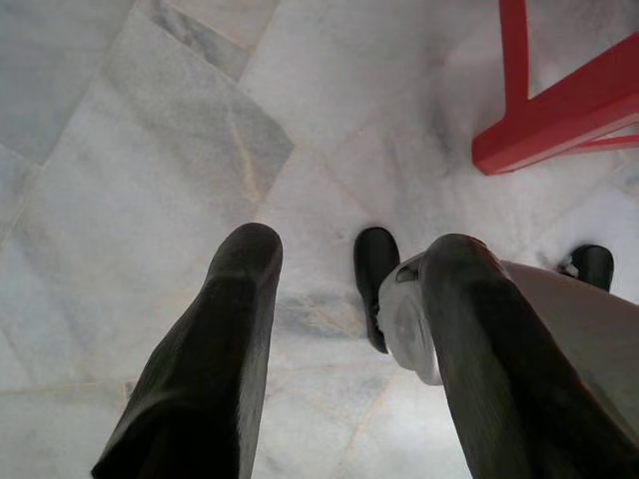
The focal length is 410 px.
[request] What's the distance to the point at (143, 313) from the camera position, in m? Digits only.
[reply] 0.659
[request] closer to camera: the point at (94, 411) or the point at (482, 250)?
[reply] point at (482, 250)
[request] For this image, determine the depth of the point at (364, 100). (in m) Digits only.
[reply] 0.636
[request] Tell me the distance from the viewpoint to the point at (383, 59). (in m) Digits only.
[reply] 0.633
